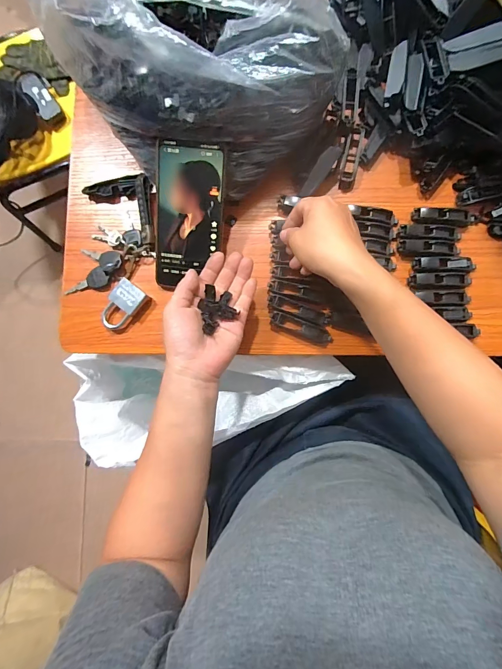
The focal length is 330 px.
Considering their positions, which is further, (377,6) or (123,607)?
(377,6)

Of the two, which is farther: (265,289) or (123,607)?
(265,289)

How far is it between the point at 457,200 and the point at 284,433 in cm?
37.1

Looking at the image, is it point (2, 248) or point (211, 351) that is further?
point (2, 248)

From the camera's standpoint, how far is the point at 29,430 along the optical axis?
1128 mm

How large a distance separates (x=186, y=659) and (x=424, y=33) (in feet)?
1.92

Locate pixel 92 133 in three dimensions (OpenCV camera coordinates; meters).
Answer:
(-0.213, -0.271, 0.437)

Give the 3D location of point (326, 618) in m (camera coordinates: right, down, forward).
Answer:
(0.043, 0.158, 0.192)

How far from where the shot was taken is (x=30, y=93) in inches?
29.26

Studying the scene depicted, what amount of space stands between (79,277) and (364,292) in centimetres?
34.6

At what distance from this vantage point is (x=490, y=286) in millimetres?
387

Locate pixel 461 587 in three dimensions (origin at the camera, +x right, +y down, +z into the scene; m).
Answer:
(0.120, 0.143, 0.192)

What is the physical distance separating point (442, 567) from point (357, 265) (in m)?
0.22

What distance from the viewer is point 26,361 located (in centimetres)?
110.9

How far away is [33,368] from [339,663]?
1218 mm

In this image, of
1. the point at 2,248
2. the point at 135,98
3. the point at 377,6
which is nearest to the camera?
the point at 135,98

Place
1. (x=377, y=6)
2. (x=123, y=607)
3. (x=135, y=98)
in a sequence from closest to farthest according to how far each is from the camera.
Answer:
(x=123, y=607) → (x=135, y=98) → (x=377, y=6)

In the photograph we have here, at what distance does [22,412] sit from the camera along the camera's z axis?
1114 millimetres

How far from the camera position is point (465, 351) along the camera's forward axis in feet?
0.87

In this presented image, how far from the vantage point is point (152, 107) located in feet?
1.08

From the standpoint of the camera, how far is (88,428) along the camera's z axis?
0.47 m

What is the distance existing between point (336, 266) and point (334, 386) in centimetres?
20.2

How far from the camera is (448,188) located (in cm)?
40.1
